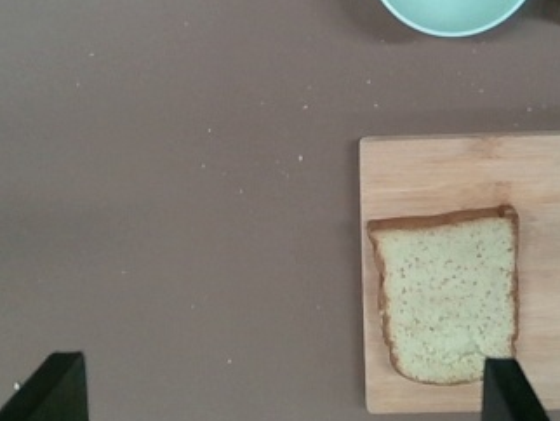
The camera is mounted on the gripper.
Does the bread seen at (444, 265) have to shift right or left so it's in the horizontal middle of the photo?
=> Left
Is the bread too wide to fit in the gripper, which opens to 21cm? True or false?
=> False
